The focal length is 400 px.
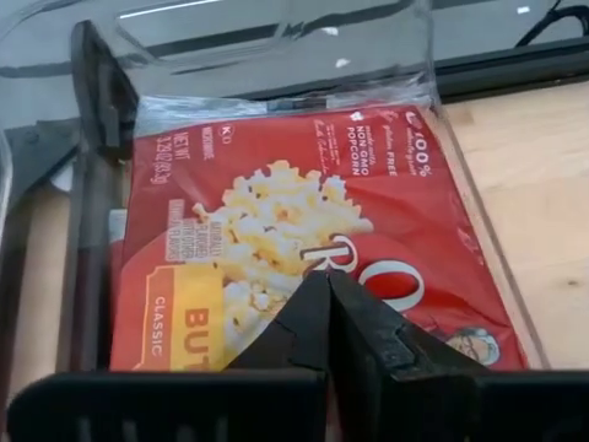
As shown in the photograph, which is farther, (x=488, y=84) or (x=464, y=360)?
(x=488, y=84)

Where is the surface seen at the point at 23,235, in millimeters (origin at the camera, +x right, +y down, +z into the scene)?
(-155, 8, 224)

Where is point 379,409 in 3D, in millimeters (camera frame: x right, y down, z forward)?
(13, 30, 62)

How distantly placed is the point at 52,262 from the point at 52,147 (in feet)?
0.22

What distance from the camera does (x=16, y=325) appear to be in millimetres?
203

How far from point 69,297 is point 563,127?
285 mm

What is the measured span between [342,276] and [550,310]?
0.14 m

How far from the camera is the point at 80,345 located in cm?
18.5

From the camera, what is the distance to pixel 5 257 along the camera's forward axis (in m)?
0.21

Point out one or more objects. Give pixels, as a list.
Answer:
- top popcorn bag (300,235)

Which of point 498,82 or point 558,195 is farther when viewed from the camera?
point 498,82

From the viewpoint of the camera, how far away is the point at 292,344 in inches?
2.58

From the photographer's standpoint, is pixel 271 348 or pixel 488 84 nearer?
pixel 271 348

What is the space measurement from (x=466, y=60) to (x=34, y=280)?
28.0 cm

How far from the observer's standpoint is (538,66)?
24.0cm

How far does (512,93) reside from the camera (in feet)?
0.79

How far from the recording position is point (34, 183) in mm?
226

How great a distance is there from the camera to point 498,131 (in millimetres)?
229
